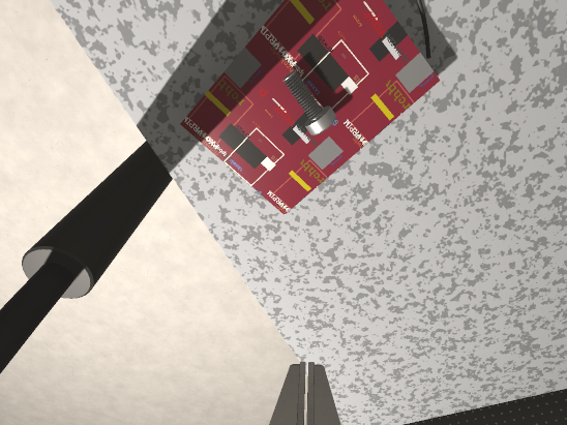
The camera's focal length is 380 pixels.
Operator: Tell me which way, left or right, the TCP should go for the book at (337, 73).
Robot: Right.
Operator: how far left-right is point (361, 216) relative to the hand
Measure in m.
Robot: Right: 0.059 metres.
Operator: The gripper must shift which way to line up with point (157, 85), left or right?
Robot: Left.
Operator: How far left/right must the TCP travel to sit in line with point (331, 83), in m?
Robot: Right: 0.017 metres.
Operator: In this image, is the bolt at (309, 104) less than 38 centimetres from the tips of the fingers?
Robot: Yep.
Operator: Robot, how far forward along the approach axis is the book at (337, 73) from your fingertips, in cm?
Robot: 31.5 centimetres.
